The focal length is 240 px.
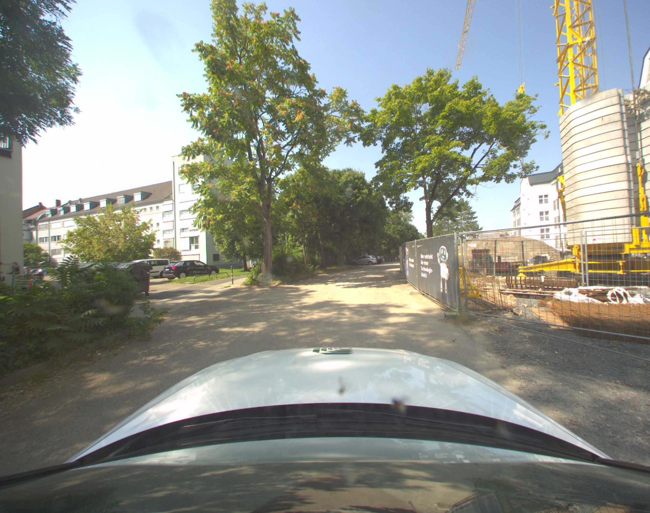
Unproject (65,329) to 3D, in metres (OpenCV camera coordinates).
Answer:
(-3.99, 1.12, 3.68)

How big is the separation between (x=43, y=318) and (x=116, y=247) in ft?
102

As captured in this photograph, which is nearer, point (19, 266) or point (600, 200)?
point (600, 200)

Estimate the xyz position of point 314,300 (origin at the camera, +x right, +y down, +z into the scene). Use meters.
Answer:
(-0.55, 1.58, 8.60)

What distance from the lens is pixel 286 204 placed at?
1659 cm

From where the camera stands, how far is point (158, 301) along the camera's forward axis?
8999 millimetres

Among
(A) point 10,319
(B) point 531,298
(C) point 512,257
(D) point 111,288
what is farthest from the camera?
(C) point 512,257

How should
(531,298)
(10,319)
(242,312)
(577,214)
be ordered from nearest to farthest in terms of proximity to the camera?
(10,319)
(242,312)
(531,298)
(577,214)

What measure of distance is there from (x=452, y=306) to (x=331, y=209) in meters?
13.2

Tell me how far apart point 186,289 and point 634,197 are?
1818cm

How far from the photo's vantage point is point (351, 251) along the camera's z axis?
43945 millimetres

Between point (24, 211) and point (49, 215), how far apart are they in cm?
6848

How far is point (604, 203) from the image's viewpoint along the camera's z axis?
8.14m

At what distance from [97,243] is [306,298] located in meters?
29.7

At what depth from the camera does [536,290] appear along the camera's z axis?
804 cm

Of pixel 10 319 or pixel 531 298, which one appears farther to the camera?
pixel 531 298

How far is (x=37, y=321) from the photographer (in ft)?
10.9

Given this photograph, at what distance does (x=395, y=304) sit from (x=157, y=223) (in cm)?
5083

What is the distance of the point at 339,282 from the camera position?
533 inches

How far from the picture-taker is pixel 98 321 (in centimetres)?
404

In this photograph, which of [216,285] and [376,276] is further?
[376,276]

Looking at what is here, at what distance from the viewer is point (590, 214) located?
27.6ft

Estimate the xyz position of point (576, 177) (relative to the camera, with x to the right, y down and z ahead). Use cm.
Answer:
(889, -277, 876)
